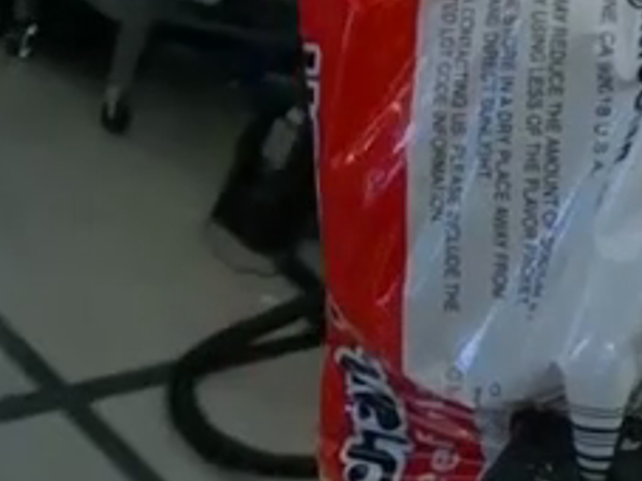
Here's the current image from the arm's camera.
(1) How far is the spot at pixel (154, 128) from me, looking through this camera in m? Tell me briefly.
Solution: It's about 3.80 m away.
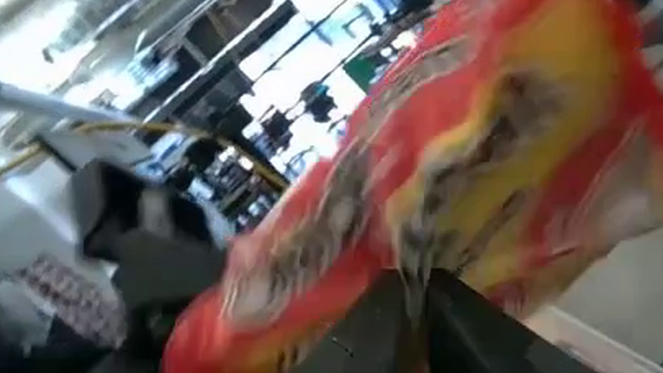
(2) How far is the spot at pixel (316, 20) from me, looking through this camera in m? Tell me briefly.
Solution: It's about 4.98 m away.
